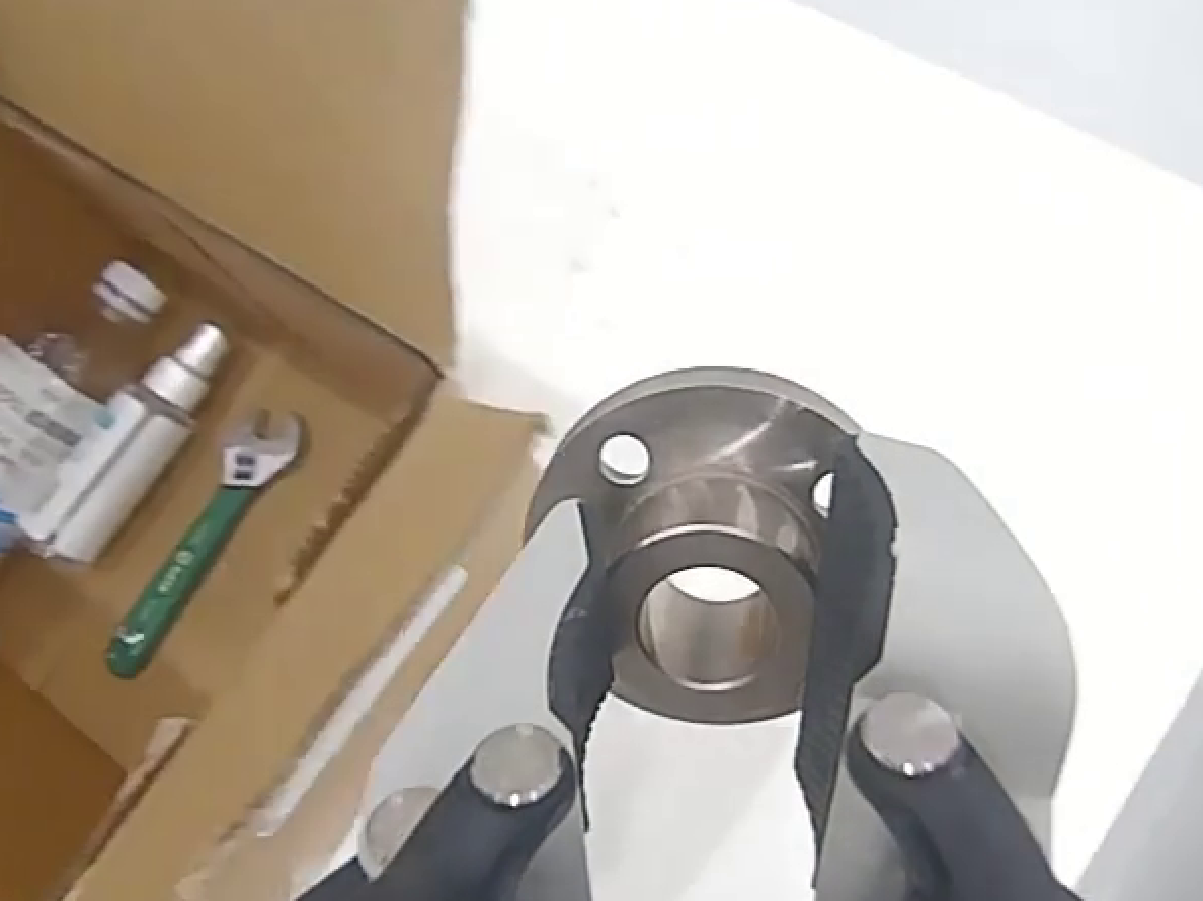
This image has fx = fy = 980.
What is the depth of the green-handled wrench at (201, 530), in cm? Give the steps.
Physical span: about 14.9 cm
Edge pixels: (106, 661), (286, 414)
Span in pixels = sqrt((286 - 106)^2 + (661 - 414)^2) = 306 px
Depth = focal length * physical span / span in pixels = 980 * 14.9 / 306 = 47.7 cm
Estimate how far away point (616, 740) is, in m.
0.440
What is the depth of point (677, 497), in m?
0.124
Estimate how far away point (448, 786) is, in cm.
8.5
